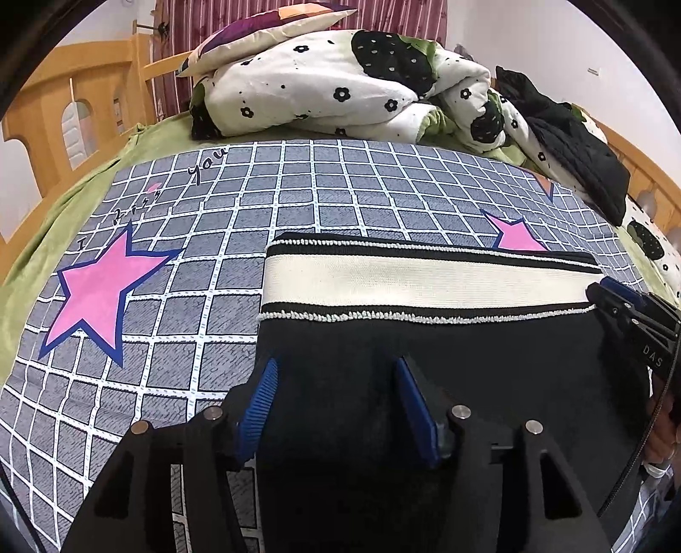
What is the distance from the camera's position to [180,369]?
0.460 feet

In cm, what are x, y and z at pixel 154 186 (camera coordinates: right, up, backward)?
(-25.8, 15.4, -28.4)

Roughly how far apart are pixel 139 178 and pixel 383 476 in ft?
1.49

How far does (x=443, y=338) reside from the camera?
12.5 cm

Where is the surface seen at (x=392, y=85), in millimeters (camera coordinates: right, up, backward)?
(95, 359, -336)

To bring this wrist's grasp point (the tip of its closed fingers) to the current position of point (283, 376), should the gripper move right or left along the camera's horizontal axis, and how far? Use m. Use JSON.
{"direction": "left", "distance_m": 0.024}

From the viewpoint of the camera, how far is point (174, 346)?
0.15 meters

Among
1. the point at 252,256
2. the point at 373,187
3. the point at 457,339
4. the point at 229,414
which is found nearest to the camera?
the point at 229,414

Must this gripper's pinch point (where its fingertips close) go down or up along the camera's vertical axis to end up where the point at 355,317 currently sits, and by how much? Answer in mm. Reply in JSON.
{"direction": "up", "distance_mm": 24}

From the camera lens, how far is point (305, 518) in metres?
0.08

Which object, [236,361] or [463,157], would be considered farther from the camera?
[463,157]

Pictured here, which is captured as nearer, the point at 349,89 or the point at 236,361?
the point at 236,361

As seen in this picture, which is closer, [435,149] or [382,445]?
[382,445]

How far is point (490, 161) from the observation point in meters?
0.40

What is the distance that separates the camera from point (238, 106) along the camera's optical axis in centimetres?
34.4

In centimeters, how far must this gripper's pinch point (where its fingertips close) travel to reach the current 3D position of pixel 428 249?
8.0

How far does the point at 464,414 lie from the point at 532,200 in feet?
1.49

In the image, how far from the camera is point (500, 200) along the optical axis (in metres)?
0.32

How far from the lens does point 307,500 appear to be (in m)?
0.08

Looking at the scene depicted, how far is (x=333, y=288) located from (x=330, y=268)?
0.037 feet

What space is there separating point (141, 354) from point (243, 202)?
18.2 cm

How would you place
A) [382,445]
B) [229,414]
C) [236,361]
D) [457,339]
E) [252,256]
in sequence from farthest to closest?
1. [252,256]
2. [236,361]
3. [457,339]
4. [382,445]
5. [229,414]

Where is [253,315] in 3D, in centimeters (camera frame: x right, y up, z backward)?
(-5.6, -1.4, -17.0)

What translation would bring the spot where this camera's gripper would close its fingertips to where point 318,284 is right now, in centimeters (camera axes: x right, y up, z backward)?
(-0.9, 4.0, -0.1)

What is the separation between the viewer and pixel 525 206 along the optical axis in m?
0.32

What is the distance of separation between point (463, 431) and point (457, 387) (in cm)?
5.4
